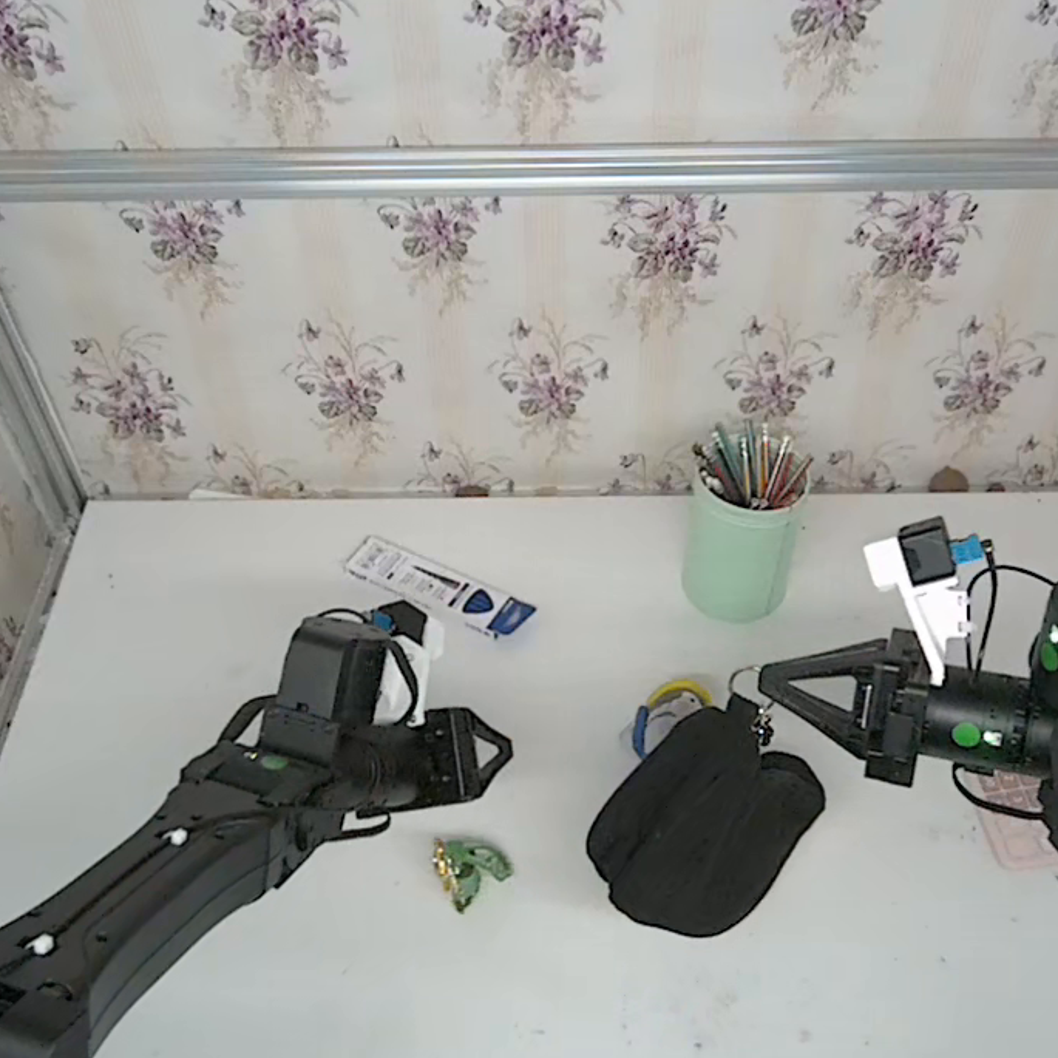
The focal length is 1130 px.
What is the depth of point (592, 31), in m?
0.914
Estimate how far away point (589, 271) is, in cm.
108.0
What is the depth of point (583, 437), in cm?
122.2
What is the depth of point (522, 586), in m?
1.137
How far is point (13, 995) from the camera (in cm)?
45.4
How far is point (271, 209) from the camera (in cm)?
103.1
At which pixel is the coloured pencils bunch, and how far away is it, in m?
(759, 471), 1.071 m
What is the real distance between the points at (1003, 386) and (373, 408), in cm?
66.2
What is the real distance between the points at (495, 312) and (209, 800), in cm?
65.1
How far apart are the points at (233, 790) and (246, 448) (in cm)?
69.5
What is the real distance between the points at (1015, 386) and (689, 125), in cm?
45.9
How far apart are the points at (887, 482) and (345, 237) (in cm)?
64.0
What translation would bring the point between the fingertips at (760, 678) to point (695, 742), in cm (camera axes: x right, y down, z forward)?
-3.7, 4.4, 3.6
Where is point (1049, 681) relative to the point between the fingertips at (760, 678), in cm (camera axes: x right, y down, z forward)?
14.0, -0.5, -9.8
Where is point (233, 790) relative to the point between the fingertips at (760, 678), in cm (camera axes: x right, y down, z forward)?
-30.5, 5.5, -9.1
